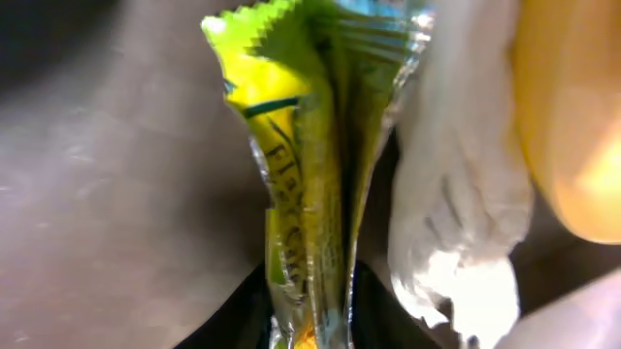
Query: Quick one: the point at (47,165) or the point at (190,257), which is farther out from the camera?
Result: The point at (190,257).
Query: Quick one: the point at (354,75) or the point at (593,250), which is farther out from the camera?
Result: The point at (593,250).
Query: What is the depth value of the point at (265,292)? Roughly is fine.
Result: 0.08 metres.
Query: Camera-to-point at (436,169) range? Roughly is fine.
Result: 0.07 metres.
